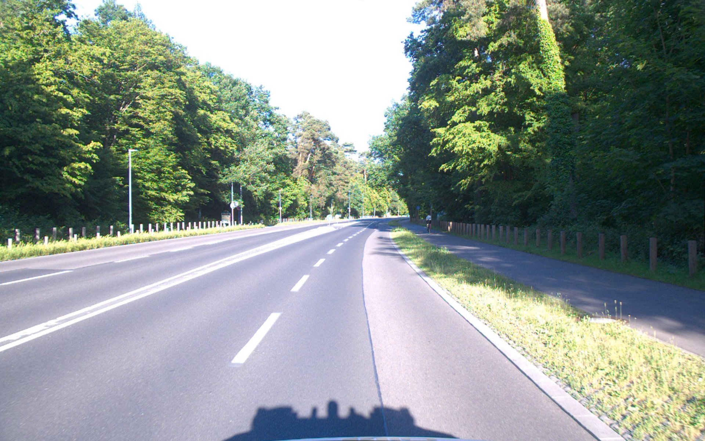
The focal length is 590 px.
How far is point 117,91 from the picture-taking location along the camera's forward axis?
46.7 meters

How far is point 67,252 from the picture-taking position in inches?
828

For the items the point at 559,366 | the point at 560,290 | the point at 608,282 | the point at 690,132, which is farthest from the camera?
the point at 690,132

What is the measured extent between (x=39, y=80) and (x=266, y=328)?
2992 centimetres

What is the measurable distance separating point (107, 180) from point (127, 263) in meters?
24.6

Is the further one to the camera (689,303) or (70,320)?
(689,303)

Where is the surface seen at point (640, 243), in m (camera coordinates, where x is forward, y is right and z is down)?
(16.91, 8.05, 0.73)

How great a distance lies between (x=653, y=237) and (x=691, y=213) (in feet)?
3.82

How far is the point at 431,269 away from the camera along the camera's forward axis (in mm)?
16515

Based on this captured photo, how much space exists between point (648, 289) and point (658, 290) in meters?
0.20

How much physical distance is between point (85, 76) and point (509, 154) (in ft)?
90.9

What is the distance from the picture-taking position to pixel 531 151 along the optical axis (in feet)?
113

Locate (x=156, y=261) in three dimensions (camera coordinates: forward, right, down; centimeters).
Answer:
(1782, -608, 128)

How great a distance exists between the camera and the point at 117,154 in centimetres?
4741

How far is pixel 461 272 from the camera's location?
1528 centimetres

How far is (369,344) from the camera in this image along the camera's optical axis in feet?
22.8

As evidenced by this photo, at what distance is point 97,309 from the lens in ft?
30.1

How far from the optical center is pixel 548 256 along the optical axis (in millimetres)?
20445

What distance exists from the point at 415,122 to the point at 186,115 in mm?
21385

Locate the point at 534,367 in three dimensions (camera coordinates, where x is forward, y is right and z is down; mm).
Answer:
(6191, 1835, 1499)

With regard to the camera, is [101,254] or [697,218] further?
[101,254]

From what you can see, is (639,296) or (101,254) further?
(101,254)

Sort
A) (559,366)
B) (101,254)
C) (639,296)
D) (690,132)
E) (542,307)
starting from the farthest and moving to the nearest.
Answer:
1. (101,254)
2. (690,132)
3. (639,296)
4. (542,307)
5. (559,366)
